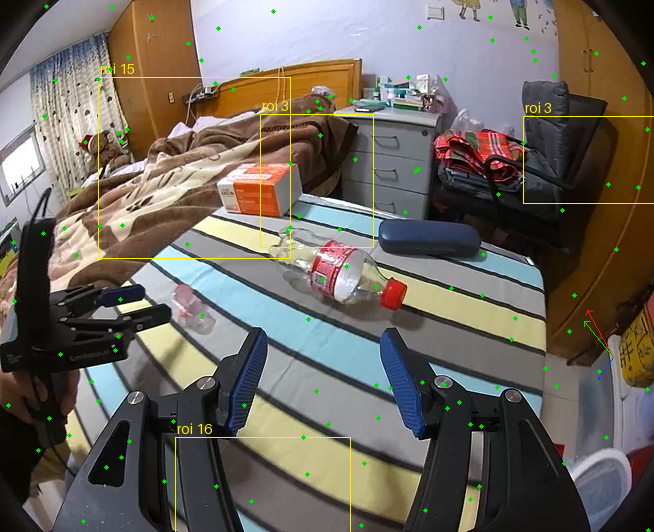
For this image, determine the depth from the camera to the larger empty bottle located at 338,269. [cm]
24
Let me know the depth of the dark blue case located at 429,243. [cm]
31
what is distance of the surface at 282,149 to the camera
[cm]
79
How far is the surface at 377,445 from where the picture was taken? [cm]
17
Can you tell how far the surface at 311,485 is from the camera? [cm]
14
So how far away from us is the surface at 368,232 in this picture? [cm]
37
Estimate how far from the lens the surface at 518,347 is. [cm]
20
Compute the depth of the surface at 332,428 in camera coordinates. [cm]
18
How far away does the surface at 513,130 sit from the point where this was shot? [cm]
82
